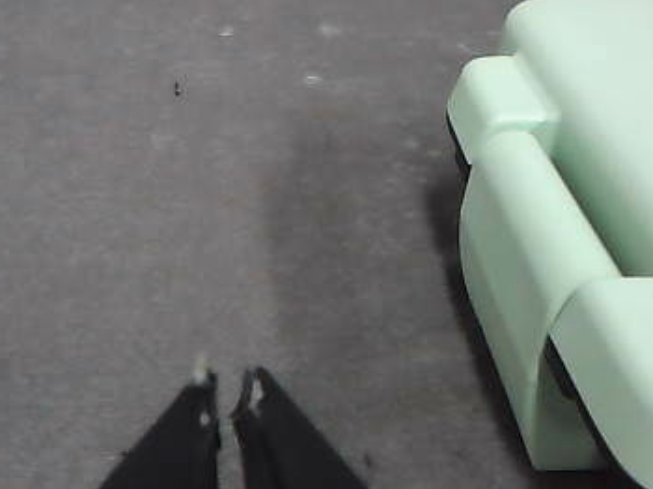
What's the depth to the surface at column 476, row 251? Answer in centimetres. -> It's about 28.3cm away.
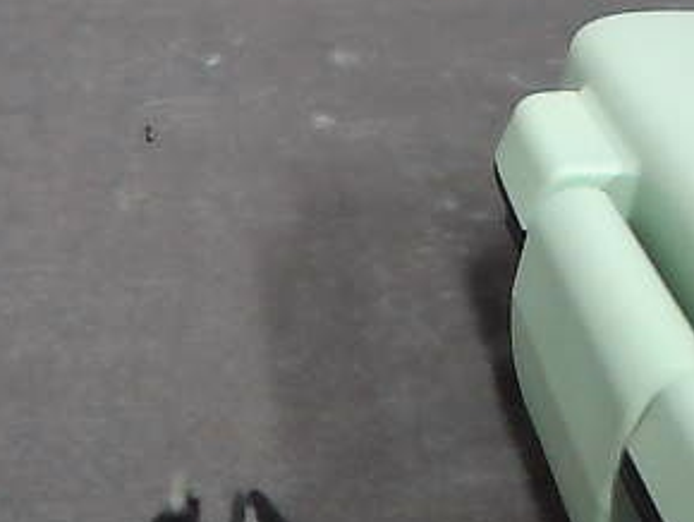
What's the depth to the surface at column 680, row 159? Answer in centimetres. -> It's about 26.8cm away.
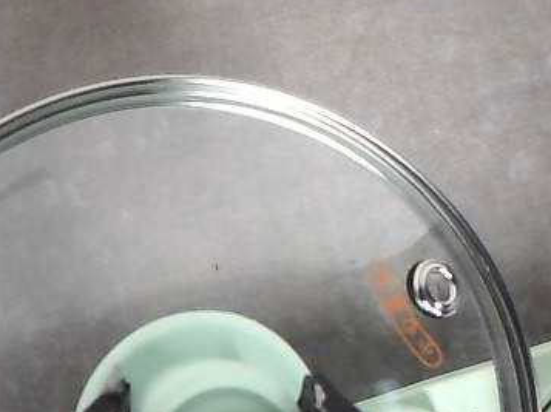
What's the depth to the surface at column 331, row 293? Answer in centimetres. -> It's about 36.8cm away.
